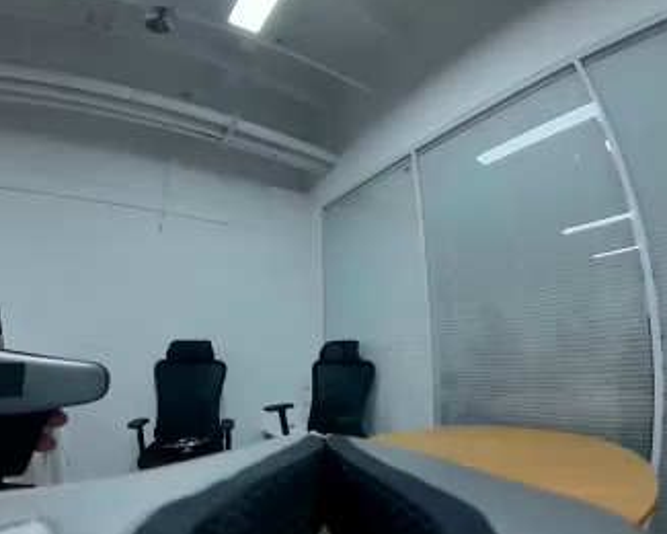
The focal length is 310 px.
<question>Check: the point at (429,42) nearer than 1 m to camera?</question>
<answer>No.</answer>
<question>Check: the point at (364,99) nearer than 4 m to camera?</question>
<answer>Yes.</answer>
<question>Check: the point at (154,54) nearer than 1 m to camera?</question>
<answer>No.</answer>
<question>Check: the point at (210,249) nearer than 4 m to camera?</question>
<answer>Yes.</answer>
